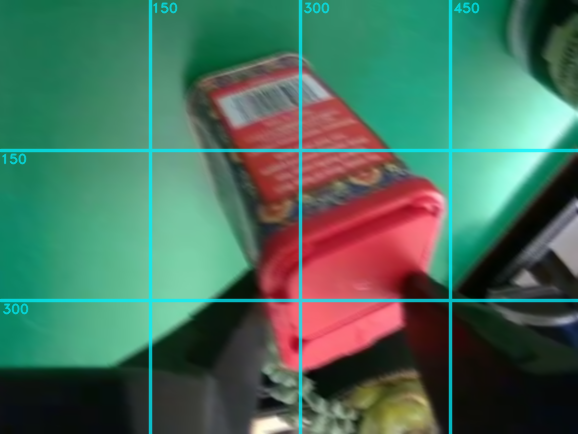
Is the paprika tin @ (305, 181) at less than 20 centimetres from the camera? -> Yes
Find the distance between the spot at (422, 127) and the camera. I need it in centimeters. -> 17.8 centimetres
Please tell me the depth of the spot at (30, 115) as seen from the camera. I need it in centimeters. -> 13.3 centimetres
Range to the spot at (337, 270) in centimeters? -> 8.7 centimetres
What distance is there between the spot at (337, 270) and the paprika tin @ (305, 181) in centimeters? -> 2.2 centimetres
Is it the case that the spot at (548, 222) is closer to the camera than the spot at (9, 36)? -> No
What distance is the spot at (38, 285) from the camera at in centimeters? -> 18.6 centimetres
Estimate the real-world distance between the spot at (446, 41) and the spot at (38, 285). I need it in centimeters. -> 21.1 centimetres
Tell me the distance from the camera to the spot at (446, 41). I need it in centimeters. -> 15.0 centimetres
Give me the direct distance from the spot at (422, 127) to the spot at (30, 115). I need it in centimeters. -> 15.6 centimetres
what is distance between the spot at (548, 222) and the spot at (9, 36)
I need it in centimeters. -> 29.9 centimetres
